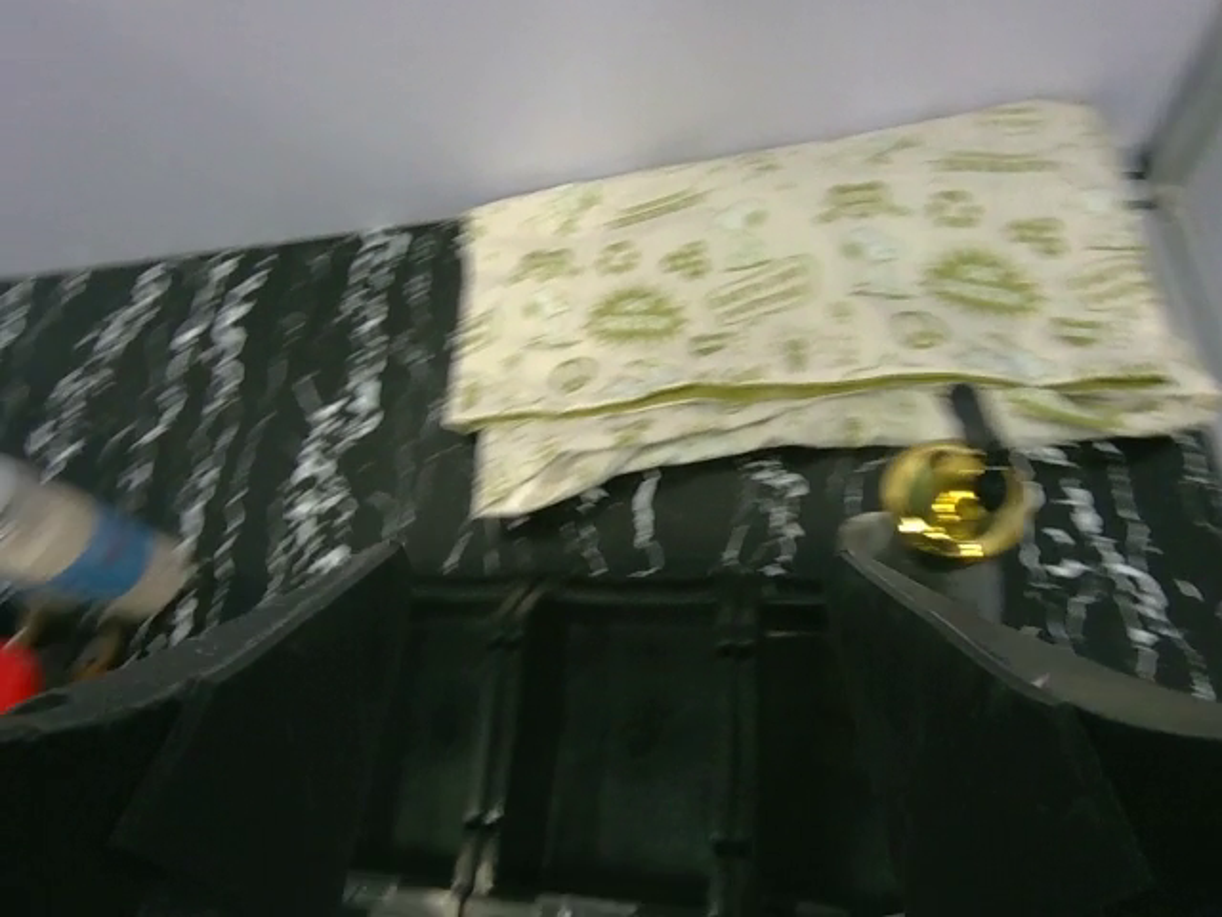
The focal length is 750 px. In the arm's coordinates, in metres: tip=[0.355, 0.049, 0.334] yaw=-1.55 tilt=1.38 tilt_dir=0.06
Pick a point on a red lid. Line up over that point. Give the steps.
Red lid: pixel (20, 663)
Spot straight below the gripper: (719, 745)
Offset right in the picture ≈ -0.357 m
Offset up in the picture ≈ 0.042 m
Picture right, in the arm's axes = (cos(yaw), sin(yaw)) = (cos(-1.55), sin(-1.55)) = (0.021, -1.000)
Picture up, in the arm's axes = (-sin(yaw), cos(yaw)) = (1.000, 0.021)
Move = offset right × picture right + offset up × picture up = -0.357 × (0.021, -1.000) + 0.042 × (1.000, 0.021) = (0.035, 0.358) m
New position = tip + move = (0.355, 0.049) + (0.035, 0.358) = (0.390, 0.407) m
Distance to move = √(0.035² + 0.358²) = 0.360 m
Already lined up (within 0.02 m)? 0.360 ≥ 0.02, so no
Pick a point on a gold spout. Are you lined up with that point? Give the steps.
Gold spout: pixel (927, 491)
Spot straight below the gripper: (719, 745)
Offset right in the picture ≈ 0.073 m
Offset up in the picture ≈ 0.031 m
Picture right, in the arm's axes = (cos(yaw), sin(yaw)) = (cos(-1.55), sin(-1.55)) = (0.021, -1.000)
Picture up, in the arm's axes = (-sin(yaw), cos(yaw)) = (1.000, 0.021)
Move = offset right × picture right + offset up × picture up = 0.073 × (0.021, -1.000) + 0.031 × (1.000, 0.021) = (0.033, -0.072) m
New position = tip + move = (0.355, 0.049) + (0.033, -0.072) = (0.388, -0.023) m
Distance to move = √(0.033² + (-0.072)²) = 0.079 m
Lined up (within 0.02 m)? 0.079 ≥ 0.02, so no
